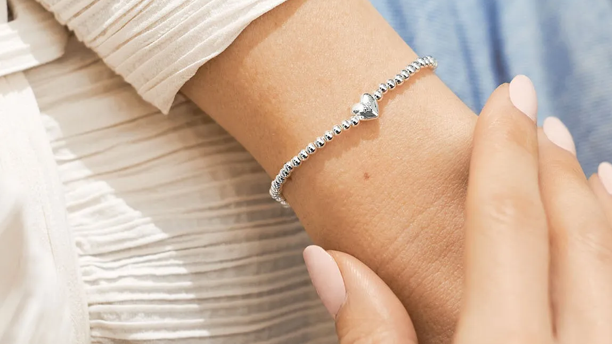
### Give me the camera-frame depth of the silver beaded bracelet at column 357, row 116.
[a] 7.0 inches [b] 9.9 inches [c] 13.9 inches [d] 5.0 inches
b

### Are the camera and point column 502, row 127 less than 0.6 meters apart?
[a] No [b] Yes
b

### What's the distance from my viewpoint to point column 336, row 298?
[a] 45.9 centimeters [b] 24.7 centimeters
b

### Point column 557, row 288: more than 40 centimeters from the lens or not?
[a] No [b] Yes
a

